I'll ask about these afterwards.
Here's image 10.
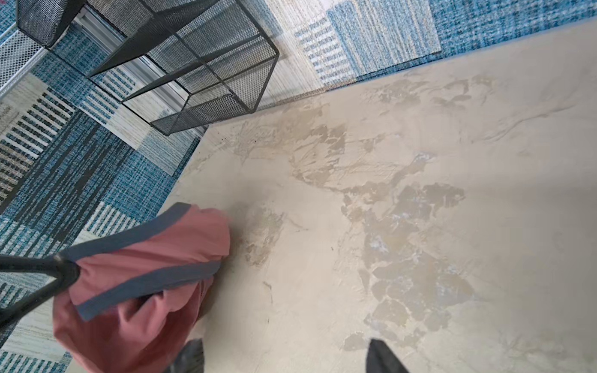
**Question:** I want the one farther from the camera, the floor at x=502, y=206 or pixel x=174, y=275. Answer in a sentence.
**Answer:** Of the two, the floor at x=502, y=206 and pixel x=174, y=275, the farther is pixel x=174, y=275.

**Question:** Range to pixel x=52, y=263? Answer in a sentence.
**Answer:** The estimated depth of pixel x=52, y=263 from the camera is 24.2 centimetres.

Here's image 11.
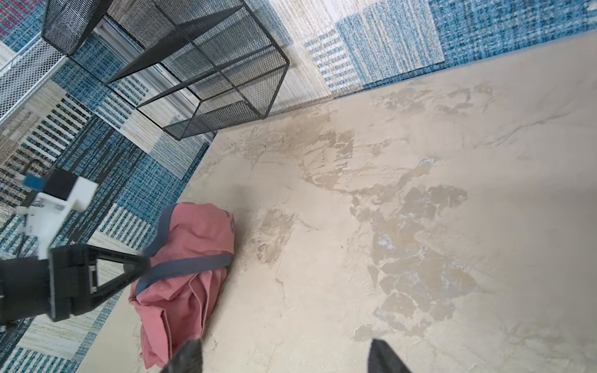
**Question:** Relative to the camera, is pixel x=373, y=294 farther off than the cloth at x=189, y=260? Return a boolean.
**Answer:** False

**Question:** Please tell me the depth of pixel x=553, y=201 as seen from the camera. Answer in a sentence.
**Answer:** In camera coordinates, pixel x=553, y=201 has a depth of 24.8 centimetres.

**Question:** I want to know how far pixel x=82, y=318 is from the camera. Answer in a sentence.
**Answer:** Pixel x=82, y=318 has a depth from the camera of 63.5 centimetres.

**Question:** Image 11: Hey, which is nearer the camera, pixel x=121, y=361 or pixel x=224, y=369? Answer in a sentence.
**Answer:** From the camera's viewpoint, the closer of pixel x=121, y=361 and pixel x=224, y=369 is pixel x=224, y=369.

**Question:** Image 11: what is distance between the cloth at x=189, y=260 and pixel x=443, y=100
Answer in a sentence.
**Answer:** The distance from the cloth at x=189, y=260 to pixel x=443, y=100 is 38.4 centimetres.

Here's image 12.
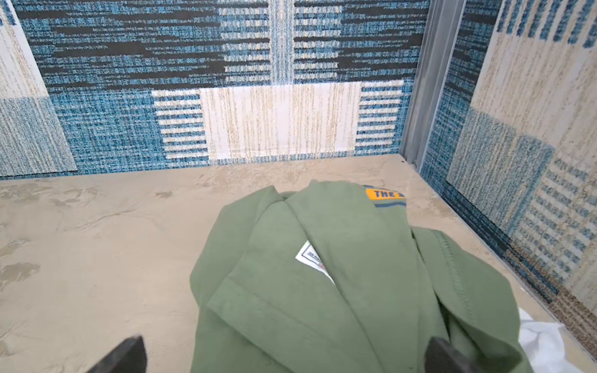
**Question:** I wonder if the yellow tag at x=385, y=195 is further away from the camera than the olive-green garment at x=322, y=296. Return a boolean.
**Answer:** True

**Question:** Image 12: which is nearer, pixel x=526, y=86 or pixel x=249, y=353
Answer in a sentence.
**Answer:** Of the two, pixel x=526, y=86 and pixel x=249, y=353, the one nearest the camera is pixel x=249, y=353.

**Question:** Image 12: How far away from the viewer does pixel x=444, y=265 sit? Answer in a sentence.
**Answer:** The estimated depth of pixel x=444, y=265 from the camera is 19.3 centimetres.

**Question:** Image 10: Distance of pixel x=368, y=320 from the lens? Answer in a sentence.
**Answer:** The range from the camera to pixel x=368, y=320 is 26.2 centimetres.

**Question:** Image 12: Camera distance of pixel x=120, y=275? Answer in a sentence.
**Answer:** The camera is separated from pixel x=120, y=275 by 27.6 centimetres.

